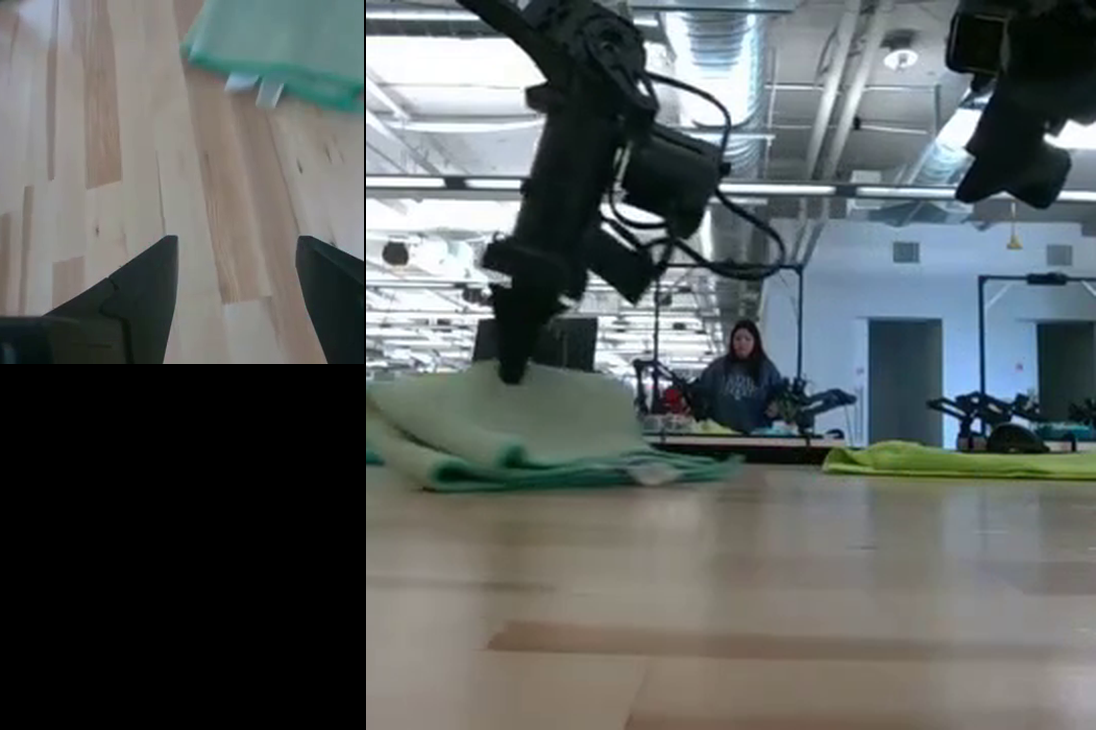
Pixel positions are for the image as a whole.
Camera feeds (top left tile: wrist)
To get the tool pointing straight at the white tag located at column 267, row 95, which way do I go and by how much?
Options: right by 5cm and up by 3cm | right by 5cm and down by 3cm | left by 5cm and down by 3cm | left by 5cm and up by 3cm
right by 5cm and up by 3cm
